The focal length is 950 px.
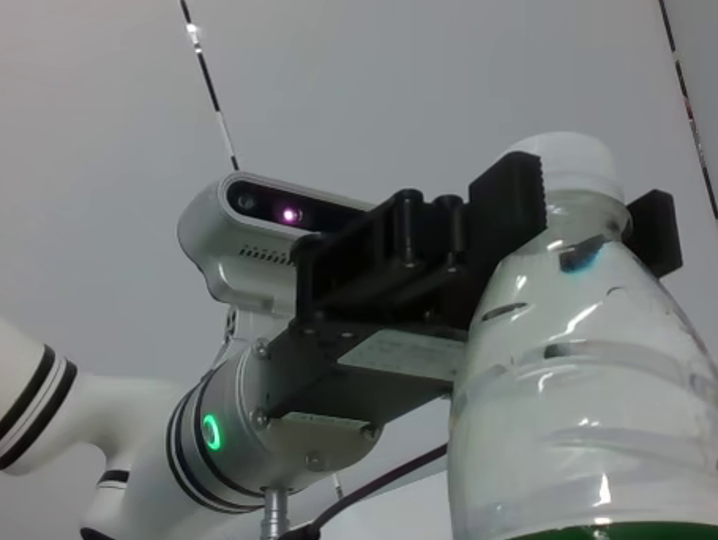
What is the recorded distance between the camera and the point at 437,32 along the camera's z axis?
0.827 meters

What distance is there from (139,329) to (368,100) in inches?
10.77

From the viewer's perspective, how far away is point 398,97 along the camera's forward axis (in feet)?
2.708

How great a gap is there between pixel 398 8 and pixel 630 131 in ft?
0.773

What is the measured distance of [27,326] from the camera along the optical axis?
0.784 metres

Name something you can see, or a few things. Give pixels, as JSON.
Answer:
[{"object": "bottle", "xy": [609, 417]}]

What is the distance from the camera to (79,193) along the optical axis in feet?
2.579

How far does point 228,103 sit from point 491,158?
0.233 meters

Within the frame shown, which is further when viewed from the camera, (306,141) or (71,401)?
(306,141)

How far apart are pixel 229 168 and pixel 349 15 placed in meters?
0.165

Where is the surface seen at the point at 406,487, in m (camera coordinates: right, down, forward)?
(0.041, 0.189, 0.832)

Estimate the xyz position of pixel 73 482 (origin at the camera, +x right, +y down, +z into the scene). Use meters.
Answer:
(-0.235, 0.175, 0.798)

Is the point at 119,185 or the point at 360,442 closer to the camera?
the point at 360,442

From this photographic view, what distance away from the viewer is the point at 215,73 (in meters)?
0.800

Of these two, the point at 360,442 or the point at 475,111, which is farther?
the point at 475,111

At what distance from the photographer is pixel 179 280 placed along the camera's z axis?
2.639 feet

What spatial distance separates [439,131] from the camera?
0.832 m

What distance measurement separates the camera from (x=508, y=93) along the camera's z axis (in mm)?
839
